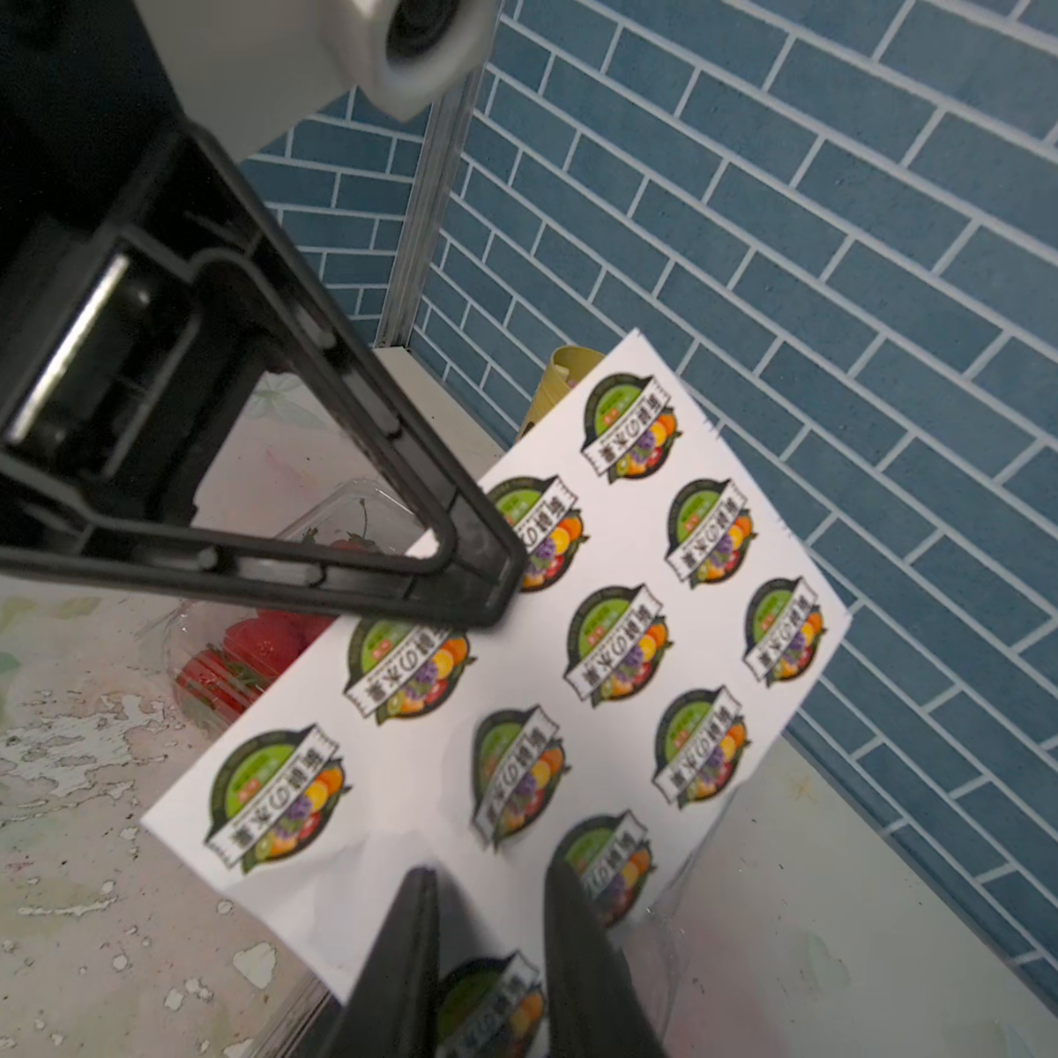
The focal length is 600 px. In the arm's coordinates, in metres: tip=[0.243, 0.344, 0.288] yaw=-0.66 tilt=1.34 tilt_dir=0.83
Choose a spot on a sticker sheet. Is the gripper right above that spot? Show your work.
Sticker sheet: pixel (569, 736)
Going straight down, the gripper lands at: (464, 902)
Gap right in the image ≈ 0.014 m
Gap up in the image ≈ 0.023 m
Image right, in the arm's axes = (cos(yaw), sin(yaw)) = (cos(-0.66), sin(-0.66)) = (0.790, -0.613)
Image up, in the arm's axes = (-sin(yaw), cos(yaw)) = (0.613, 0.790)
Move = gap right * image right + gap up * image up = 0.014 * (0.790, -0.613) + 0.023 * (0.613, 0.790) = (0.025, 0.010) m
New position = tip + move = (0.243, 0.344) + (0.025, 0.010) = (0.268, 0.354) m
Distance to move = sqrt(0.025^2 + 0.010^2) = 0.027 m
Lined up (within 0.02 m)? 0.027 >= 0.02, so no
